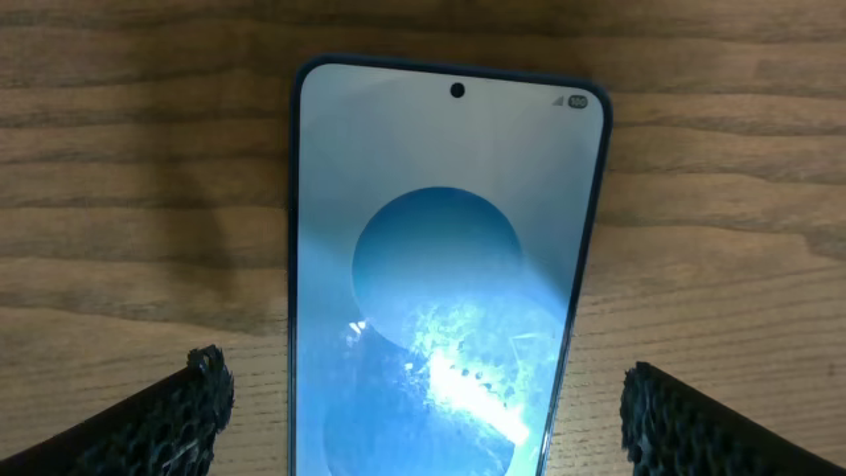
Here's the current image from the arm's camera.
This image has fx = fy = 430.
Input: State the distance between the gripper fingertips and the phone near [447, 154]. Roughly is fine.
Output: 5 cm.
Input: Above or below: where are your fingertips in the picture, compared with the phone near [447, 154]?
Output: Below.
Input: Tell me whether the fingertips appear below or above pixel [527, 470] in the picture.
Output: Above.
